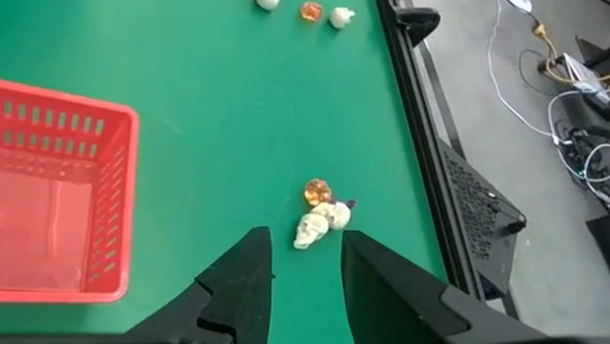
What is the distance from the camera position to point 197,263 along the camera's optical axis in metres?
0.299

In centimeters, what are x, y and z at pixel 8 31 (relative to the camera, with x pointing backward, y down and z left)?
(-29.0, -10.1, 21.2)

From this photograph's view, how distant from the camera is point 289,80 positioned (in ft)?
1.388

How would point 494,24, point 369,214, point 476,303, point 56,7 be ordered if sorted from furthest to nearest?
point 494,24
point 369,214
point 56,7
point 476,303

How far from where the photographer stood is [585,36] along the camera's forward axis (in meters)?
3.759

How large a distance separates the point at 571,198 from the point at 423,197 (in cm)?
250.8

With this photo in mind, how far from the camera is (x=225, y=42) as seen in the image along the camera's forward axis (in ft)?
1.310

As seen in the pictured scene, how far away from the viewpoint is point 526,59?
3.045 m

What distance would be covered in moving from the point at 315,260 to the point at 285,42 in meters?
0.225

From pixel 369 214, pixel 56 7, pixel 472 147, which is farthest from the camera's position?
pixel 472 147

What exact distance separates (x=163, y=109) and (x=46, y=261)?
144 mm

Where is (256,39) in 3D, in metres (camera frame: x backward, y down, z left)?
(-0.422, -0.130, 0.049)

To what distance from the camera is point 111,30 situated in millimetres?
337

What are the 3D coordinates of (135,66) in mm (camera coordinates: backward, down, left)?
(-336, -85, 136)

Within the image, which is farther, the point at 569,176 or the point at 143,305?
the point at 569,176

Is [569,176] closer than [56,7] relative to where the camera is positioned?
No

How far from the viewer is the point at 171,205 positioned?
12.05 inches

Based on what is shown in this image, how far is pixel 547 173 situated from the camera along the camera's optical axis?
2.532 metres

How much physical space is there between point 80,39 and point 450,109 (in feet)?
7.104

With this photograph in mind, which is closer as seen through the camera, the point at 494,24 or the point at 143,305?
the point at 143,305

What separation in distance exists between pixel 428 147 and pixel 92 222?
34.4cm

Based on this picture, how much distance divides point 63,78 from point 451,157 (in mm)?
833

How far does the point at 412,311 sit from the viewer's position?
65 millimetres
